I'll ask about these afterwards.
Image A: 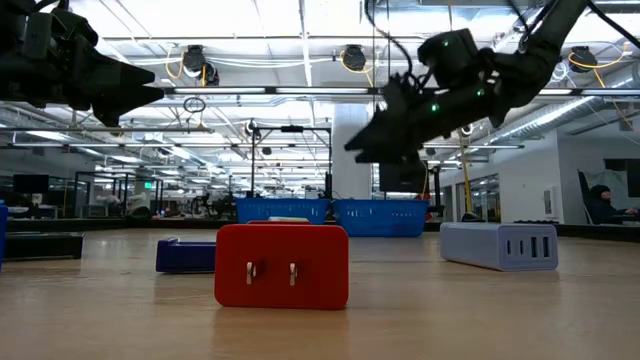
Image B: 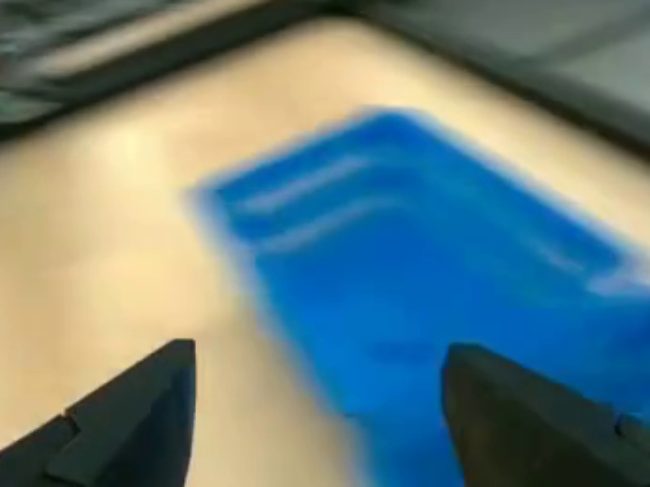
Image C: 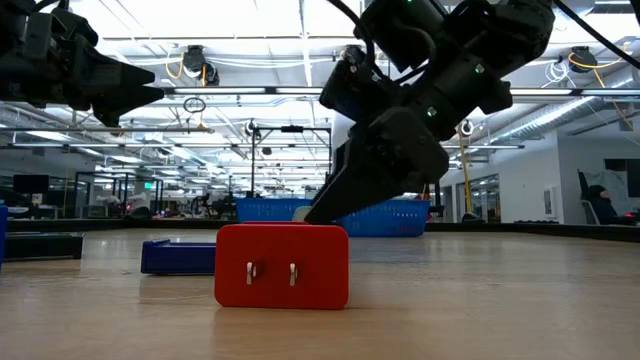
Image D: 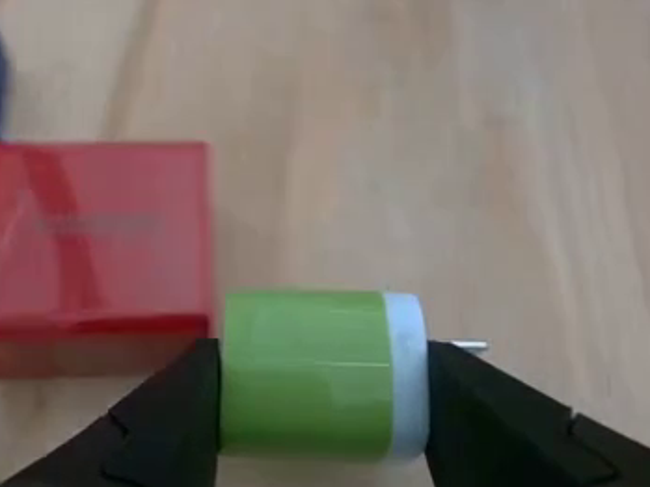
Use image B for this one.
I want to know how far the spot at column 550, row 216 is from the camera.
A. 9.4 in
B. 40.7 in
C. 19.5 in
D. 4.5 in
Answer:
A
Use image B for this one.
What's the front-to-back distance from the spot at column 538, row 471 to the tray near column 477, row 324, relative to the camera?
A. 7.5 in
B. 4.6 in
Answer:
A
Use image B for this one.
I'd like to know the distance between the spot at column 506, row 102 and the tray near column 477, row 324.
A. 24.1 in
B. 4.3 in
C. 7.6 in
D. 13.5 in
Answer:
C
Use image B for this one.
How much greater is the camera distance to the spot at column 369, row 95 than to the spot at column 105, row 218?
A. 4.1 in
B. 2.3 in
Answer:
B
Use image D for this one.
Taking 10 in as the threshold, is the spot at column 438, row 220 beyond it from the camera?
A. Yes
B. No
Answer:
B
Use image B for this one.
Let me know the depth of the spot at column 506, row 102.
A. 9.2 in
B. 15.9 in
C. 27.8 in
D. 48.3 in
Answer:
B
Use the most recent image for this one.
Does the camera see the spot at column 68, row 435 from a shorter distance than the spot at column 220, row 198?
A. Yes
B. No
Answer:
A
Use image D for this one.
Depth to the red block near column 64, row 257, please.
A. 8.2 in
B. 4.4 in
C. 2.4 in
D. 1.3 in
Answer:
B
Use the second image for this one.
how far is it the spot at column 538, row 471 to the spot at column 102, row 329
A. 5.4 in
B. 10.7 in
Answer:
B
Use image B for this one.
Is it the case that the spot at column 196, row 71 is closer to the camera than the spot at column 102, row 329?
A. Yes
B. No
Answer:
B
